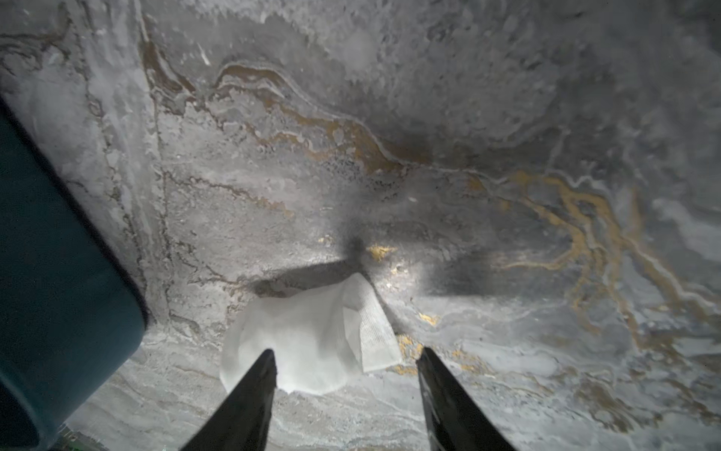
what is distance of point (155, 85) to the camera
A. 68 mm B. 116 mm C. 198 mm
B. 116 mm
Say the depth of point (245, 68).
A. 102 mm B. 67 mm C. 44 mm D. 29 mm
A. 102 mm
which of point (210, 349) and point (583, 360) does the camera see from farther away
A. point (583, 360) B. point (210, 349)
B. point (210, 349)
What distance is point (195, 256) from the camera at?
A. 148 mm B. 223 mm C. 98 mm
A. 148 mm
